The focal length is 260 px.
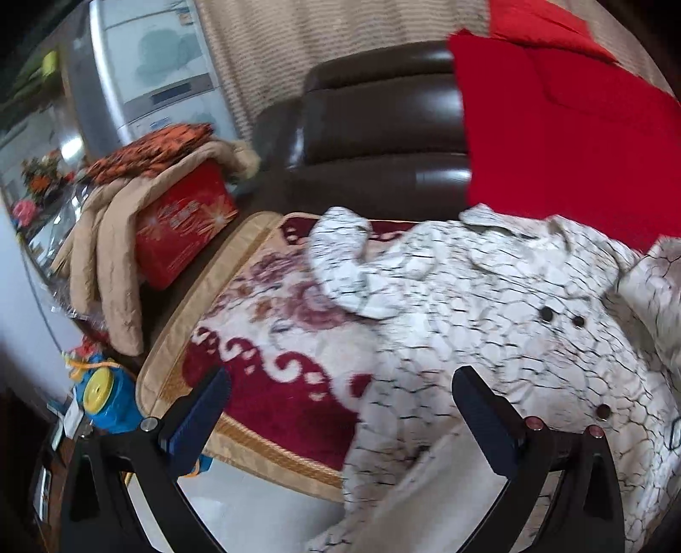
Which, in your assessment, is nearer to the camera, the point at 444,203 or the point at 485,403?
the point at 485,403

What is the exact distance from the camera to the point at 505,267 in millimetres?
307

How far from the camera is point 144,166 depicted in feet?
1.13

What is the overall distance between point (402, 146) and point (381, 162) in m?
0.07

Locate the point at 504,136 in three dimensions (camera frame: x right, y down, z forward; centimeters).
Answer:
(35.6, -33.2, 40.5)

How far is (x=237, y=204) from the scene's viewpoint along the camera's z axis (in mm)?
653

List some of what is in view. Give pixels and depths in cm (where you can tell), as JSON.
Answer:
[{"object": "red cushion", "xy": [562, 128]}, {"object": "beige coat", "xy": [111, 255]}, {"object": "red box", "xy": [183, 226], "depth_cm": 47.2}, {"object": "grey appliance", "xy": [149, 64]}]

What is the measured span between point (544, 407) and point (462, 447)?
0.09m

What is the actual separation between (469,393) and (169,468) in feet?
0.35

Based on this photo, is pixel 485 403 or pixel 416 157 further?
pixel 416 157

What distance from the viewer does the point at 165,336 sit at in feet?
1.36

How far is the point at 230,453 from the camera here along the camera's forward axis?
324 millimetres

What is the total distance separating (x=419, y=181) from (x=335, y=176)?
219 millimetres

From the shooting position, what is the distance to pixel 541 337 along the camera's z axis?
0.22 m

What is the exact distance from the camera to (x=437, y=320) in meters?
0.27

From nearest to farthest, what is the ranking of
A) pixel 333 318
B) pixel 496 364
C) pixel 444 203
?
pixel 496 364 → pixel 333 318 → pixel 444 203

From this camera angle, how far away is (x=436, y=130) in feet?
1.61

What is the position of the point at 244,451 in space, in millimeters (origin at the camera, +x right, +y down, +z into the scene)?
(-137, 232, 305)
